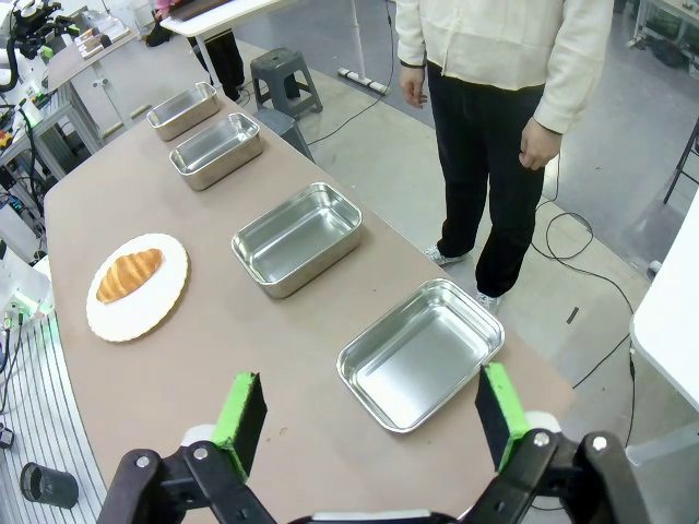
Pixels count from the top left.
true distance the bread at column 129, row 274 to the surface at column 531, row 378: 65 centimeters
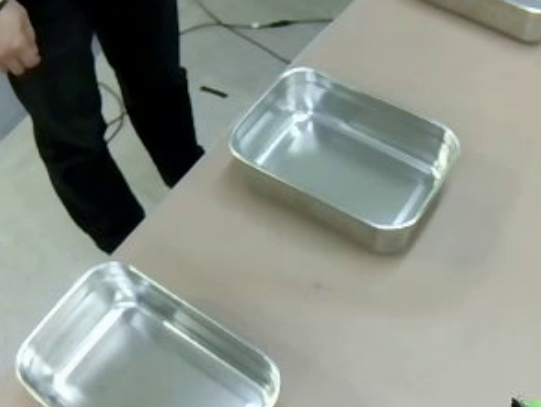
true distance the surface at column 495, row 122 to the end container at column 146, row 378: 42 centimeters
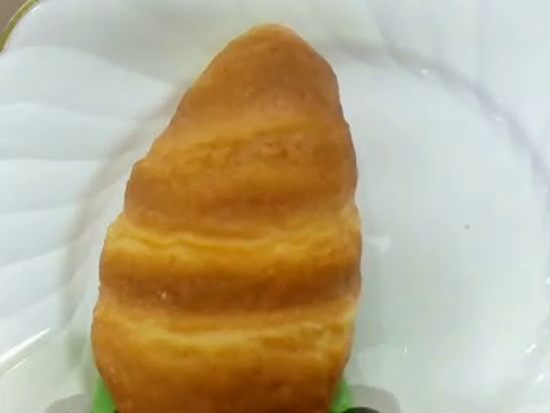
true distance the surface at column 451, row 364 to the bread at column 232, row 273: 9 centimeters
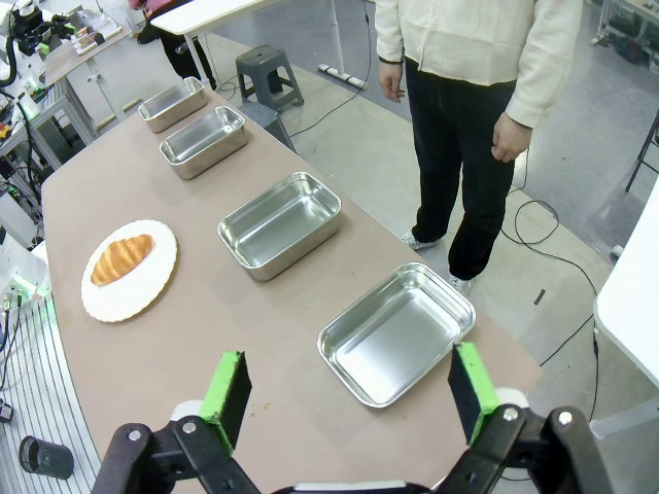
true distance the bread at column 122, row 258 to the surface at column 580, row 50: 384 centimeters
